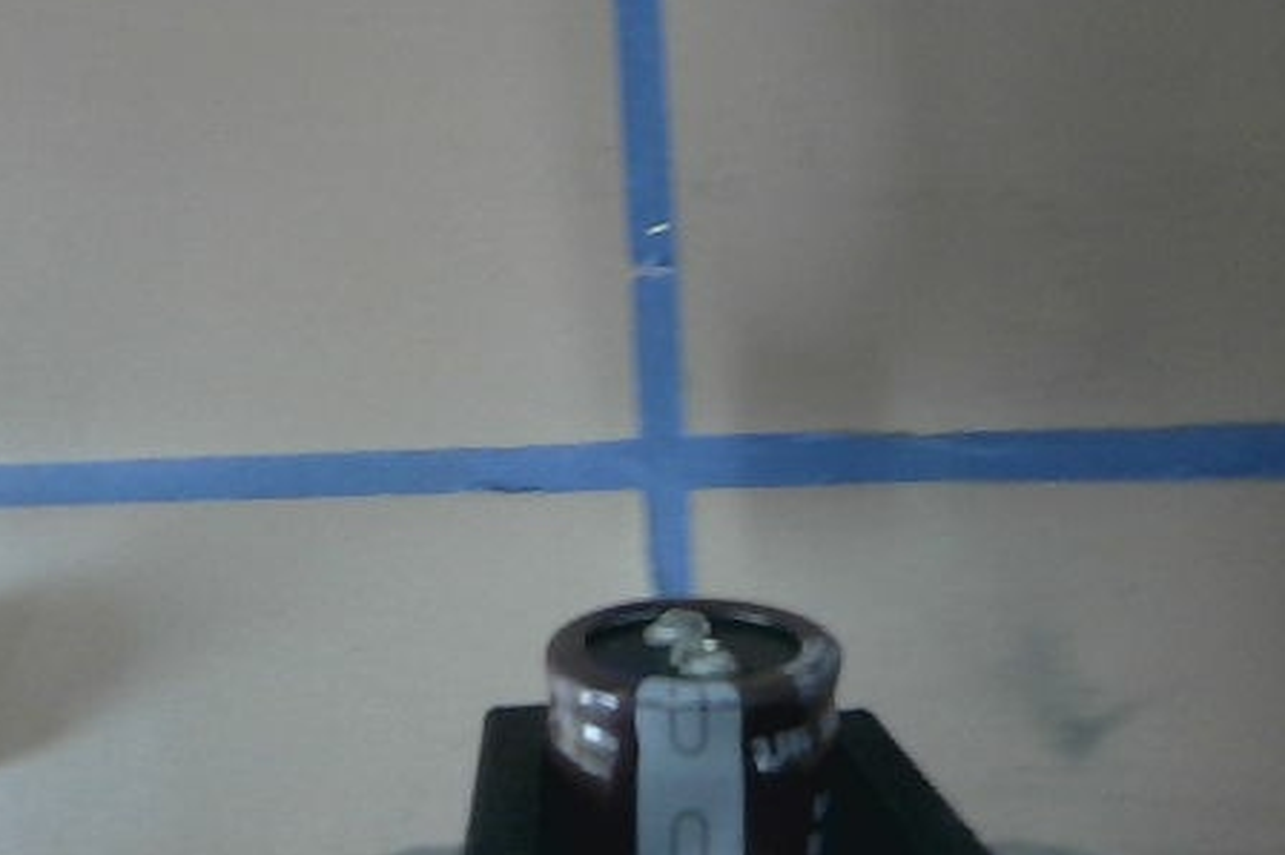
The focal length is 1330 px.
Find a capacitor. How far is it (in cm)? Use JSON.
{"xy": [692, 707], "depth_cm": 12.3}
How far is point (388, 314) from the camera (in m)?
0.286
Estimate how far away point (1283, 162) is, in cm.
24.4
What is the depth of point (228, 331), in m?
0.294
